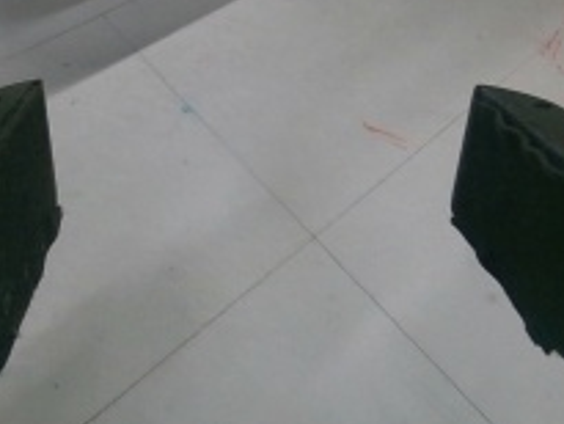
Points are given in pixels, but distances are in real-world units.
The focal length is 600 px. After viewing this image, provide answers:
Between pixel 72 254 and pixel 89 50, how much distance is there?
2.51 inches

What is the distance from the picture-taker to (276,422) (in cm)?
13.0

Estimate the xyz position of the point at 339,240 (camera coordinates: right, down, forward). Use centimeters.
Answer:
(1.4, 0.7, 15.5)

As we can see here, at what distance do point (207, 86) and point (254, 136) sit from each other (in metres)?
0.021

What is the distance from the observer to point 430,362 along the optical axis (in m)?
0.146

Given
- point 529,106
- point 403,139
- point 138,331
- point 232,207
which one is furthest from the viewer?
point 403,139

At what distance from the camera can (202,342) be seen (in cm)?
13.4

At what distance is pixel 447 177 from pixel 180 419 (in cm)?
9.8

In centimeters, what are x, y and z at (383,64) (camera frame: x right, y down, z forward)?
(3.1, -4.6, 18.9)

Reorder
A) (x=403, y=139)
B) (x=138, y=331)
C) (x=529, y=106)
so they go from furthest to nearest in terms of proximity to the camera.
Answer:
(x=403, y=139) > (x=138, y=331) > (x=529, y=106)

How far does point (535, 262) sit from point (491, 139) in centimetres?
2.1

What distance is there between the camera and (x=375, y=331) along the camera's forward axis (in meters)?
0.146

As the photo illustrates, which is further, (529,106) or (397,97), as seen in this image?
(397,97)

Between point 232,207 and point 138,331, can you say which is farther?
point 232,207

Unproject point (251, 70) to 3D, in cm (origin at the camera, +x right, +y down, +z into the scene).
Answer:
(-0.9, -4.2, 17.6)

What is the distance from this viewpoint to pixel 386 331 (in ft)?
0.481

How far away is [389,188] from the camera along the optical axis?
6.57 inches

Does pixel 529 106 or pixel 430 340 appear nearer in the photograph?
pixel 529 106

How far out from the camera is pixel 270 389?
13.3cm

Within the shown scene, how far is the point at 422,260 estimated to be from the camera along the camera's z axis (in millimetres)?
159

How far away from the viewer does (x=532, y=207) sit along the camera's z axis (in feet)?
0.297

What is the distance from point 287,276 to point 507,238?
0.202ft

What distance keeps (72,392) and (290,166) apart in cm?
7.9
